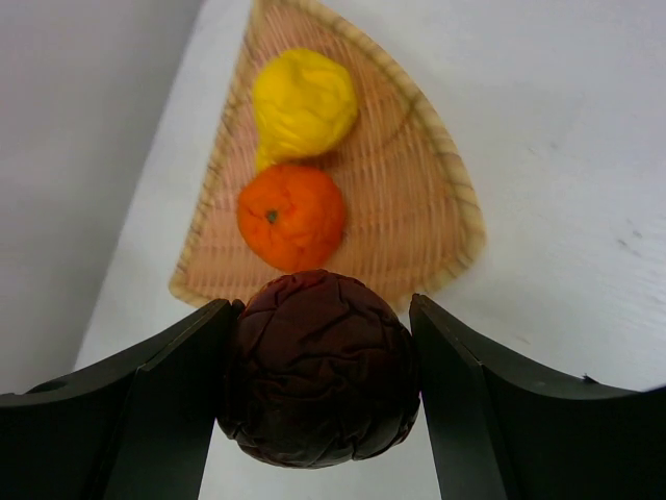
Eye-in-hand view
How far would I have to move to get from the spot at <496, 473> to the fruit bowl at <411, 198> in a straight line? Round it. Say it as you would aloud. seven inches
Compute the depth of the spot at <87, 207> in camera coordinates. Round it. Say it as you would aloud. nineteen inches
Report the depth value at the fruit bowl at <411, 198>. Round it. Say it as you would aloud. nine inches
Between the spot at <91, 109> and the spot at <484, 369>, how far is it? Round it. Say it as you would aloud. twenty inches
Depth reading at the spot at <508, 220>? Round it. Say it as you would aloud. nine inches
Between the spot at <439, 271> and the spot at <508, 220>, how far is it? Round it. Say it as you would aloud. two inches
distance camera the spot at <496, 473>
Round it. Say it as you would aloud. three inches
